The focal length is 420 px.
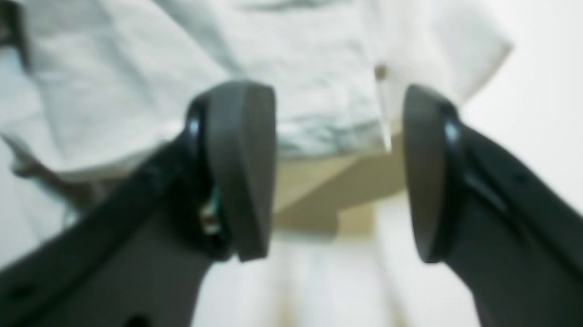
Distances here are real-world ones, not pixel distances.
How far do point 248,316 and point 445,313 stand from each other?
3.36 inches

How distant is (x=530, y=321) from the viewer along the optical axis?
0.213 ft

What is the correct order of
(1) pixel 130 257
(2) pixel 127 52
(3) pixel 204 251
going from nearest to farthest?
(1) pixel 130 257 → (3) pixel 204 251 → (2) pixel 127 52

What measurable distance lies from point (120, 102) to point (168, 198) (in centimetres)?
9.5

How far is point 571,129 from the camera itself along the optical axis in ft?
0.643

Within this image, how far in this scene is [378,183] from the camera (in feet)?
0.637

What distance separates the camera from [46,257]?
0.219 feet

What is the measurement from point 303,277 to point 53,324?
139 millimetres

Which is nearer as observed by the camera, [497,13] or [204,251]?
[204,251]

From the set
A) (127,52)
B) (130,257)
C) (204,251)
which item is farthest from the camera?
(127,52)

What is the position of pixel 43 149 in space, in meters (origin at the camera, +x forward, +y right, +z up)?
(0.166, -0.090, 0.006)

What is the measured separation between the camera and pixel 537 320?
63 millimetres

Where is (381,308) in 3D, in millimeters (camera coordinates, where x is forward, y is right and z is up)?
(184, 40, -63)

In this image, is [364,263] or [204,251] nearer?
[204,251]

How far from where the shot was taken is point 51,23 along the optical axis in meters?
0.166

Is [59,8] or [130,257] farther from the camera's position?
[59,8]

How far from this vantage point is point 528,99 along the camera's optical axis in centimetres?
19.9

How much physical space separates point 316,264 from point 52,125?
4.62 inches

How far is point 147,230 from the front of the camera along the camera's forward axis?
75 mm

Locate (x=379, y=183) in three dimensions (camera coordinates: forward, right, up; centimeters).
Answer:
(19.4, 4.1, -0.9)

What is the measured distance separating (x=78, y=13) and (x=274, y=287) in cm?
13.3

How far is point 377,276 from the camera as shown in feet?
0.612
